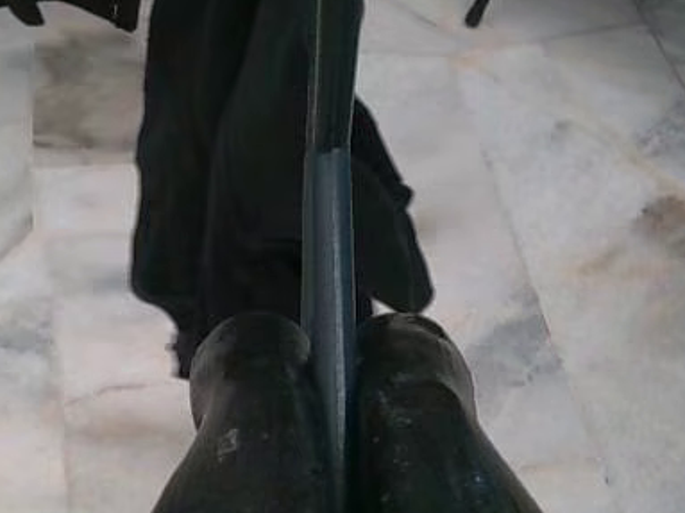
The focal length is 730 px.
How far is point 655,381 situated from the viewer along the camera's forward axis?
90.1cm

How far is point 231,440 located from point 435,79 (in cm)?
111.6

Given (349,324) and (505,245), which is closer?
(349,324)

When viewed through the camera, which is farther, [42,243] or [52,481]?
[42,243]

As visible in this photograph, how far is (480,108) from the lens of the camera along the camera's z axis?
1.11 meters

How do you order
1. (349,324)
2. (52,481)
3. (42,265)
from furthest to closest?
(42,265), (52,481), (349,324)

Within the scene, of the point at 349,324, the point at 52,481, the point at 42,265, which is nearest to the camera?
the point at 349,324

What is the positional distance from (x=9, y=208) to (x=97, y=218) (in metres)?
0.13

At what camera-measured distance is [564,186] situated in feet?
3.42

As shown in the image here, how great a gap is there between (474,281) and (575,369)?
0.16 metres

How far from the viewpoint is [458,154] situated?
1063 mm

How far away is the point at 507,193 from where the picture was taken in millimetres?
1032

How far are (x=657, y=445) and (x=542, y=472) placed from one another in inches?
5.49

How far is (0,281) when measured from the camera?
3.047 feet

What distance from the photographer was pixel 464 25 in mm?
1196

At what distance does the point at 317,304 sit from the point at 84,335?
0.87 metres

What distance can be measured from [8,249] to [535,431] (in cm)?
71.9

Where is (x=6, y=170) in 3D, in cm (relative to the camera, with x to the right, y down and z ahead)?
(-48.7, -12.5, 102.5)

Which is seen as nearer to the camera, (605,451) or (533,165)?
(605,451)

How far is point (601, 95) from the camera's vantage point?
3.696 feet

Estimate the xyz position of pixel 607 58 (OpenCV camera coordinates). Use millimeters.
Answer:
(396, -297, 1165)

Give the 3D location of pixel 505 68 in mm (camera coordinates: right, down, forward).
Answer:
(242, -281, 1150)

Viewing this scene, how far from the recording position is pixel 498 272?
968 mm
